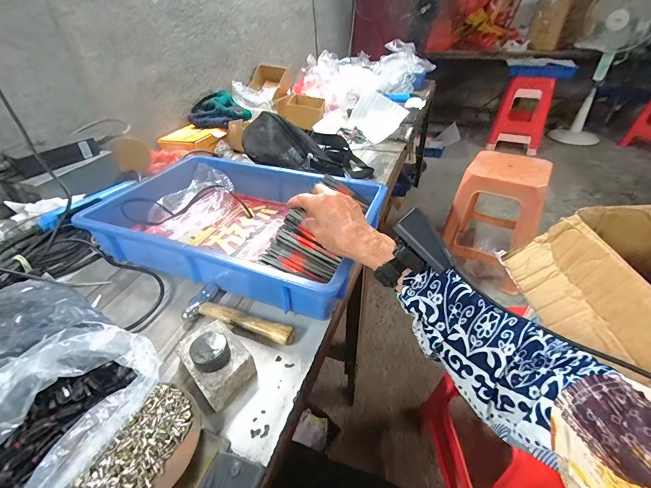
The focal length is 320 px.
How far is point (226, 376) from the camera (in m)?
0.326
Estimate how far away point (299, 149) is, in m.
0.746
